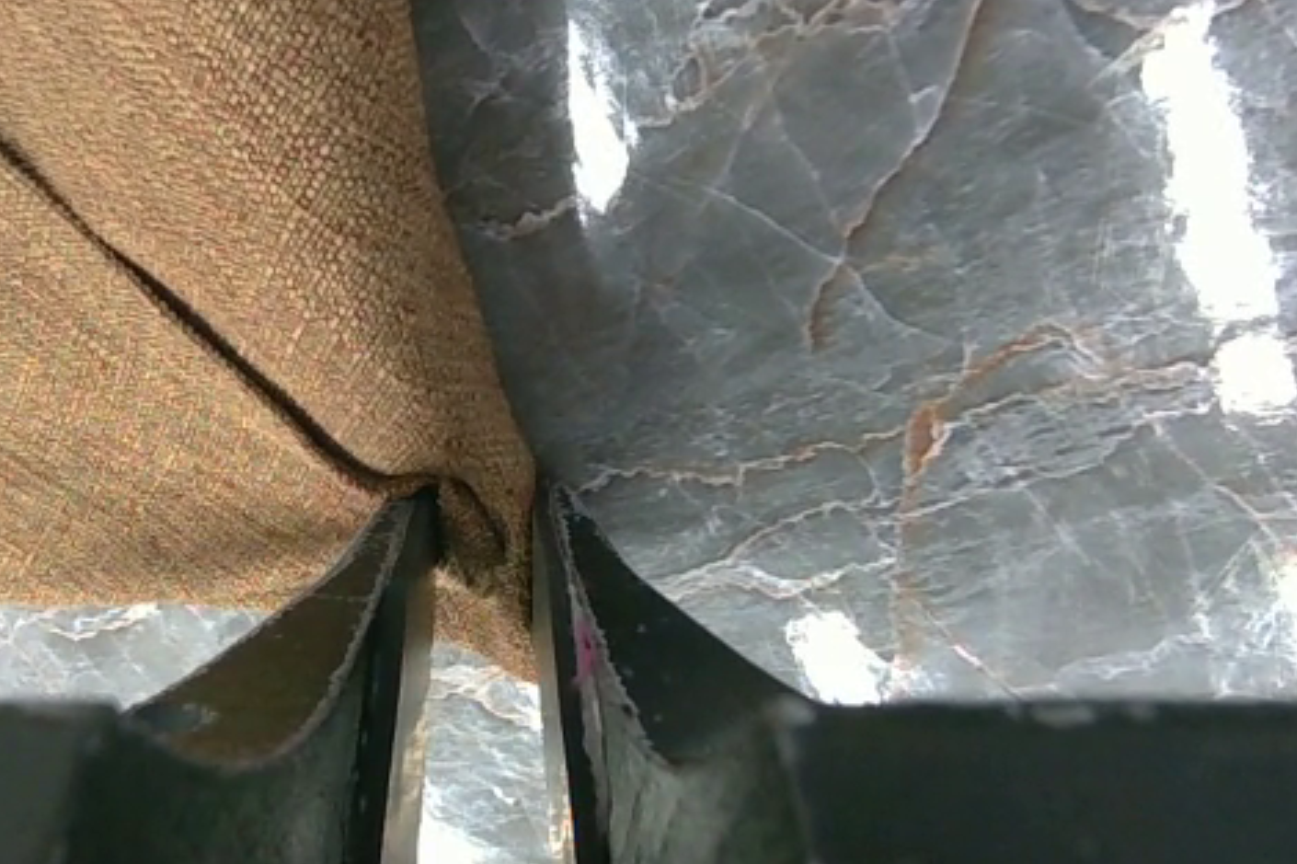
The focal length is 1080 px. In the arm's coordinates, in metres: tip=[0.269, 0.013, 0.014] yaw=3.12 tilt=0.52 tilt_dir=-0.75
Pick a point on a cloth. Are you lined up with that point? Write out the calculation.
Cloth: at (45, 285)
Going straight down, the gripper lands at: (483, 509)
Error right in the image ≈ -0.068 m
Error up in the image ≈ 0.025 m
Image right, in the arm's axes = (cos(yaw), sin(yaw)) = (cos(3.12), sin(3.12)) = (-1.000, 0.022)
Image up, in the arm's axes = (-sin(yaw), cos(yaw)) = (-0.022, -1.000)
Move = error right * image right + error up * image up = -0.068 * (-1.000, 0.022) + 0.025 * (-0.022, -1.000) = (0.067, -0.026) m
New position = tip + move = (0.269, 0.013) + (0.067, -0.026) = (0.336, -0.013) m
Distance to move = sqrt(0.067^2 + (-0.026)^2) = 0.072 m
Lined up (within 0.02 m)? 0.072 >= 0.02, so no
